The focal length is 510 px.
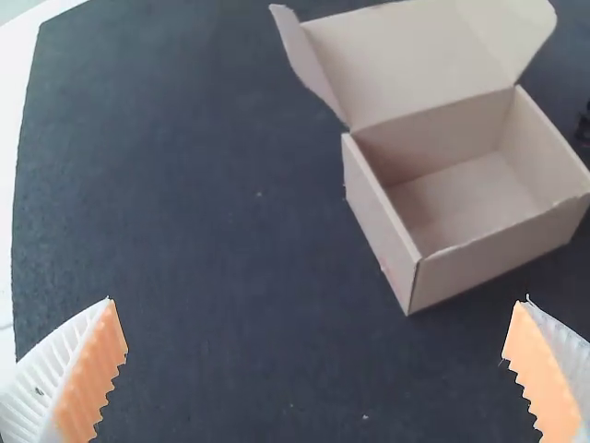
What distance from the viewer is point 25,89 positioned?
2.075ft

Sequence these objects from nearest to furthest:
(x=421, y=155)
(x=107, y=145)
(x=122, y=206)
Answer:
(x=421, y=155)
(x=122, y=206)
(x=107, y=145)

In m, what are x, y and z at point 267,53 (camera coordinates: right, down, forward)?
(-0.063, -0.219, 0.597)

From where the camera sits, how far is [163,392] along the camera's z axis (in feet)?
1.228

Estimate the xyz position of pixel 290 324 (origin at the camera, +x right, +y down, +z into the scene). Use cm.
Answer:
(-2.2, 7.4, 40.1)

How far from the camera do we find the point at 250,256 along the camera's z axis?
1.439ft

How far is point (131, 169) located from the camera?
0.508m

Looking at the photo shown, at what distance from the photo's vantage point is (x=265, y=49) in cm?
60.3

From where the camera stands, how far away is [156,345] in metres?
0.398

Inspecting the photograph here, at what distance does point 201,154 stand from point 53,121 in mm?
250

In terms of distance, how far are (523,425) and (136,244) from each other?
37.6cm

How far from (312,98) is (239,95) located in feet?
0.277

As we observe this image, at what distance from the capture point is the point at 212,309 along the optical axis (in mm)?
413

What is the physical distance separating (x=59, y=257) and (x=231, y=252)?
18.7cm

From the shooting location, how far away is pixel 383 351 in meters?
0.382

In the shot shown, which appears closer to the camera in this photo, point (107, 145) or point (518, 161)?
point (518, 161)

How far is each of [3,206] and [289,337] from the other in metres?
0.396

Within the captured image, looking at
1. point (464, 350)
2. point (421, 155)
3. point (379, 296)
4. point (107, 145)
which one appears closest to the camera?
point (464, 350)

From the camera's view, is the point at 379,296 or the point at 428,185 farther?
the point at 428,185

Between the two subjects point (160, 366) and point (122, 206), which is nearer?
point (160, 366)

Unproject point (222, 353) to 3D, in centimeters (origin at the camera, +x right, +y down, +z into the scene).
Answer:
(-7.6, 9.8, 39.1)

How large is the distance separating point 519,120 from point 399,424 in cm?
28.4

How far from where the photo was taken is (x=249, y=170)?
49.2 centimetres
